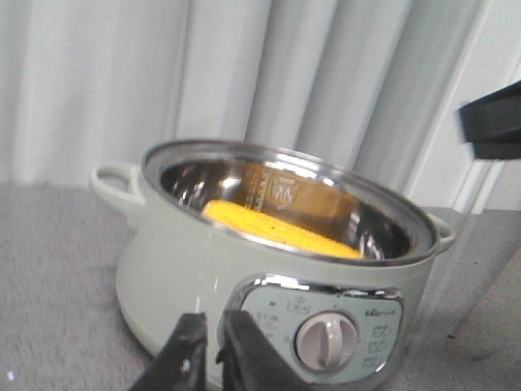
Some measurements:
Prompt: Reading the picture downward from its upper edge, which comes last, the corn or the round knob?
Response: the round knob

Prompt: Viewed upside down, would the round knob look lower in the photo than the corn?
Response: no

